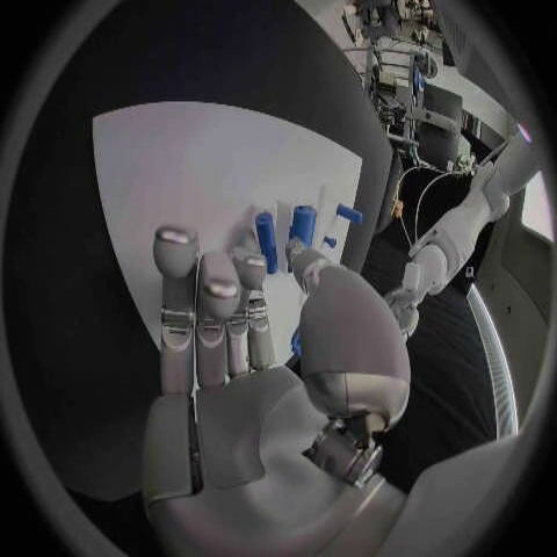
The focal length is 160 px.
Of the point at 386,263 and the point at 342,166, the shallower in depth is the point at 342,166.
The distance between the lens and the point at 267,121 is 11.2 cm.
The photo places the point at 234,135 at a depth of 10.1 cm.
